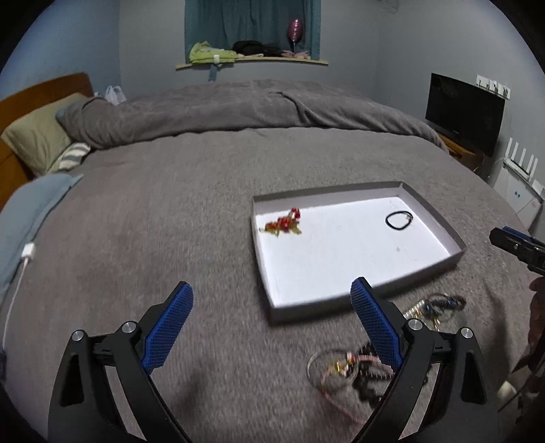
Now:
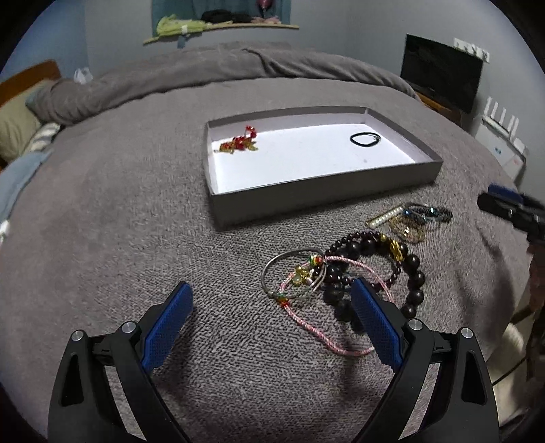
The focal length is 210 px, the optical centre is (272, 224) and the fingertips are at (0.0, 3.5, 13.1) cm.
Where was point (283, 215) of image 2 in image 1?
[327, 314]
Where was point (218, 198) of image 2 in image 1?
[278, 308]
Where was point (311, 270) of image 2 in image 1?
[346, 366]
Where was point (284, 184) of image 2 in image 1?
[333, 299]
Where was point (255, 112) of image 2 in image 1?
[299, 190]
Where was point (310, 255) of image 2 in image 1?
[346, 352]
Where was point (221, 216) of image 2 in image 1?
[276, 317]
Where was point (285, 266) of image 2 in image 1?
[325, 360]
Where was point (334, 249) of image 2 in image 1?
[366, 349]
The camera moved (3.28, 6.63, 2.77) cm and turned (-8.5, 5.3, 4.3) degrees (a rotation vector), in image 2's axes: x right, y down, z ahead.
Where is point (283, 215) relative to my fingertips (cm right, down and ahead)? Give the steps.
Match in image 1: (327, 314)
Lens distortion: too large to triangulate
Depth ≈ 18.6 cm
Right of the camera = (x - centre x) · depth / focal length = (283 - 272) · 18.6 / 210 = 1.0 cm
Down from the camera = (y - centre y) · depth / focal length = (215 - 224) · 18.6 / 210 = -0.8 cm
Offset = (right, down, depth) - fingertips = (1.0, -0.8, 18.6) - (0.0, 3.5, 13.1) = (1.0, -4.3, 5.5) cm
Is that point where the fingertips would close? no
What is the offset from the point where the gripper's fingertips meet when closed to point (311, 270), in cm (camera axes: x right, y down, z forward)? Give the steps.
Match in image 1: (346, 366)
Lens distortion: too large to triangulate
Depth ≈ 14.4 cm
Right of the camera = (x - centre x) · depth / focal length = (311 - 272) · 14.4 / 210 = 2.7 cm
Down from the camera = (y - centre y) · depth / focal length = (270 - 224) · 14.4 / 210 = 3.2 cm
Offset = (right, down, depth) - fingertips = (2.7, 3.2, 14.4) - (0.0, 3.5, 13.1) = (2.7, -0.3, 1.3) cm
Is that point where the fingertips would close? maybe
